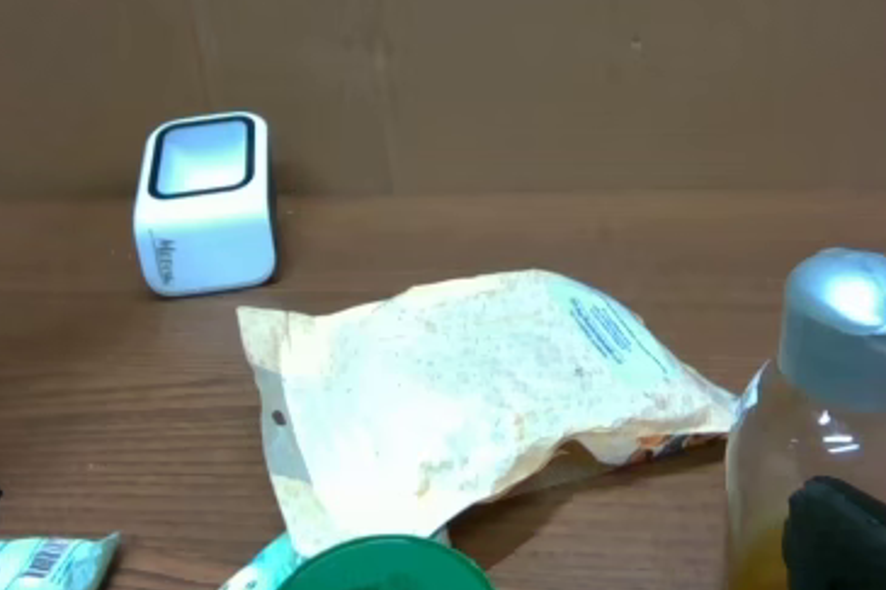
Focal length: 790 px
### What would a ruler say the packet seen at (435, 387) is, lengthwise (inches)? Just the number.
7.5

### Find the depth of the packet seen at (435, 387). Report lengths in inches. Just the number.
13.3

